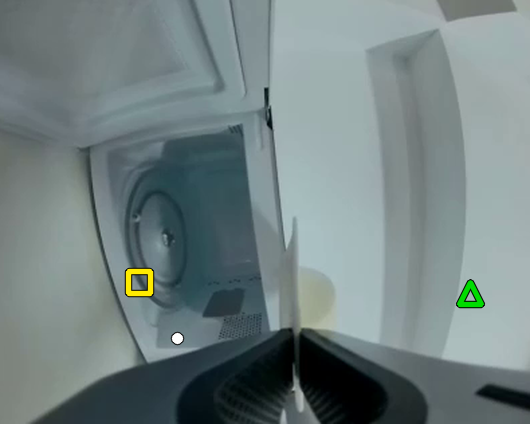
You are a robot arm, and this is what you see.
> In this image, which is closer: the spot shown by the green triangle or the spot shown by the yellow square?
The spot shown by the yellow square.
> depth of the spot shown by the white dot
Approx. 25.2 centimeters.
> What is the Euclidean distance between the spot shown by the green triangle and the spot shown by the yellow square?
Approx. 75.3 centimeters.
